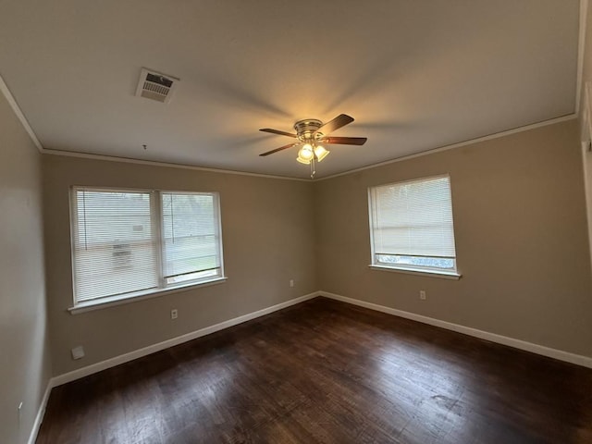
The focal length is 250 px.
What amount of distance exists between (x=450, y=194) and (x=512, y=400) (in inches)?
86.5

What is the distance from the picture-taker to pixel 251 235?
4145mm

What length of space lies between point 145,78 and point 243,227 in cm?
274

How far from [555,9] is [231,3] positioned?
144 centimetres

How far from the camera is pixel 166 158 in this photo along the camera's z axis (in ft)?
10.3

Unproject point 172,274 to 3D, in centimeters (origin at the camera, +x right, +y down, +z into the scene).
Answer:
(-168, 71, 339)

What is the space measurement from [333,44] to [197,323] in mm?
3574

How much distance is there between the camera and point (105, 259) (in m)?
2.89

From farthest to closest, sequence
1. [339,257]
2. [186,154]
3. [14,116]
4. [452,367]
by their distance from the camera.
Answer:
[339,257] > [186,154] > [452,367] > [14,116]

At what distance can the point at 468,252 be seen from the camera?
310 cm

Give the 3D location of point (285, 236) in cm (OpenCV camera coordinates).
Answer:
(-20, 26, 461)

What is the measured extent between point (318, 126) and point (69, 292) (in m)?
3.06

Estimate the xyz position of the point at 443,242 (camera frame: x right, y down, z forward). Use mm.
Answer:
(1992, 281, 3371)

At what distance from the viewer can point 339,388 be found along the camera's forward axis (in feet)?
7.43

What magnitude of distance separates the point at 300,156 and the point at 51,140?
235 cm

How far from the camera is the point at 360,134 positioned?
2.61 m

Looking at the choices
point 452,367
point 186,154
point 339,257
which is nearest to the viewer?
point 452,367

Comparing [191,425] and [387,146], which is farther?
[387,146]

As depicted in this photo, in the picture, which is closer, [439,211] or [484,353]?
[484,353]

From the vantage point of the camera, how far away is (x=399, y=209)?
3.86 meters

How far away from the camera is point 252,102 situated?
1.82 metres

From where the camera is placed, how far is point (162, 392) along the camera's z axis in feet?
7.67

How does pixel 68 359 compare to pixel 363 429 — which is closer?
pixel 363 429
